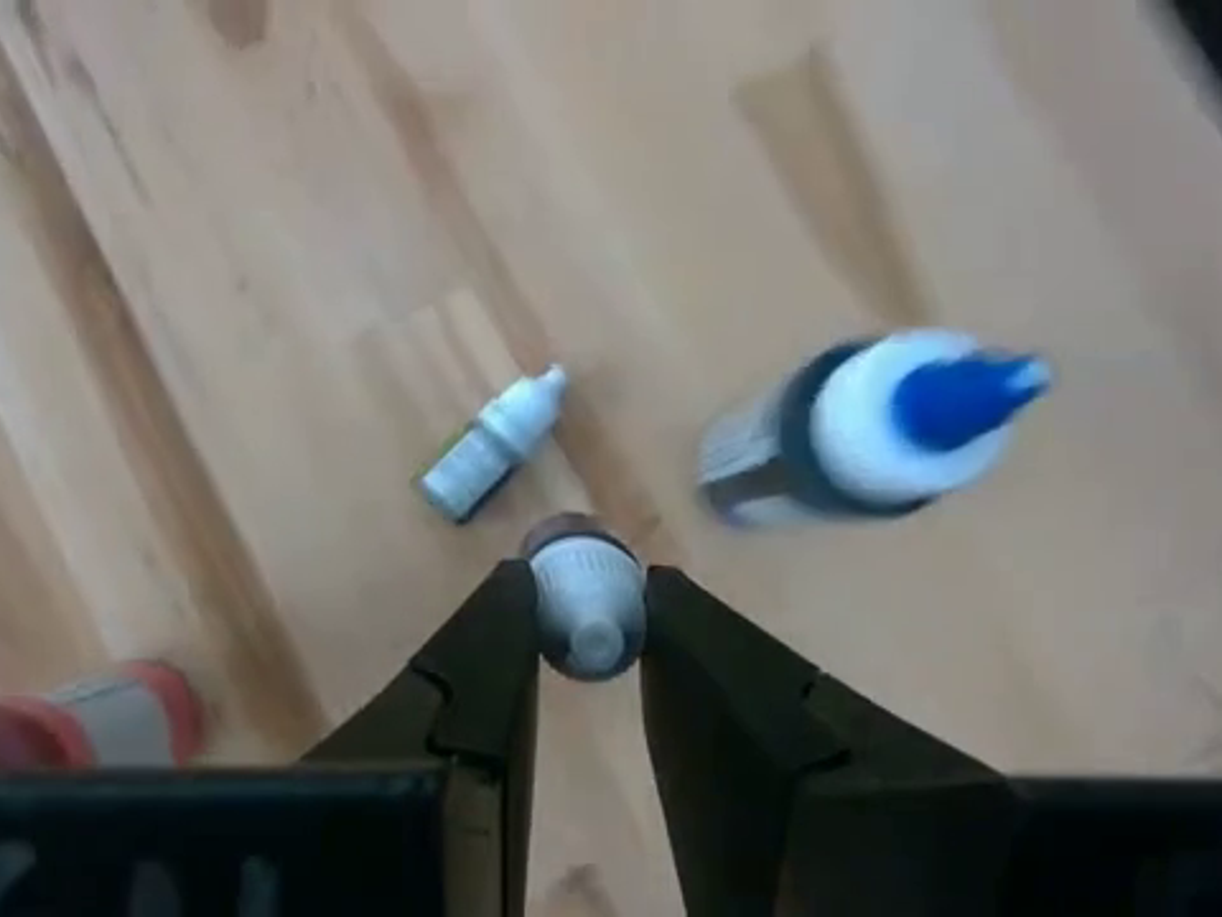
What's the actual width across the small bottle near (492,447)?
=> ~1.7 centimetres
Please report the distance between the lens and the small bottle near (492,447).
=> ~21.4 centimetres
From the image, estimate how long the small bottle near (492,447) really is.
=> ~5.1 centimetres
